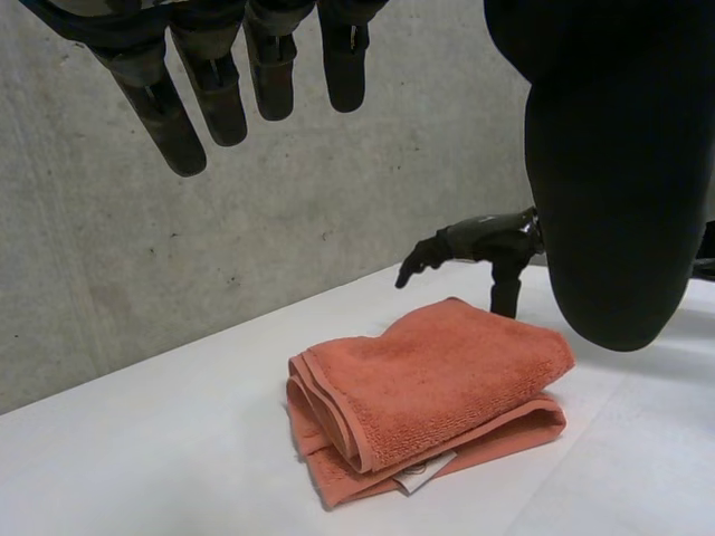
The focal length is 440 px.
From the look of it, point (315, 249) is 829 mm from the camera.
Seen from the camera, point (509, 231) lies at a depth of 415 mm.
Along the camera's viewing axis, point (75, 485) is 370 mm out.
The segment joining point (65, 346) and point (21, 166) has a length of 230 mm.
